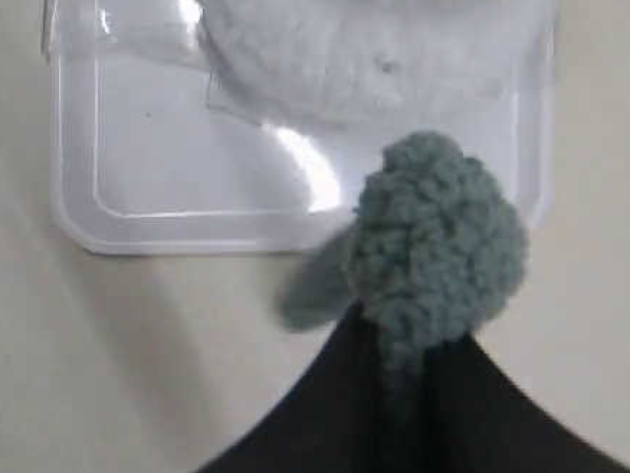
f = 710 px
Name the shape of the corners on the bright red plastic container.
The plastic container isn't red but clear, and its visible corners are rounded.

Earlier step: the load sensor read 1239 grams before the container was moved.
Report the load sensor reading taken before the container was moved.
The load sensor read 1239 grams.

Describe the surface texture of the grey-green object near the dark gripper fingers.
It has a bumpy, fuzzy texture like looped yarn or plush fabric.

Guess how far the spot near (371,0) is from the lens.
28.9 cm

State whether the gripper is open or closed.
The gripper appears closed around the fuzzy grey-green object.

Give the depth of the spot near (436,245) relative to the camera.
11.0 cm

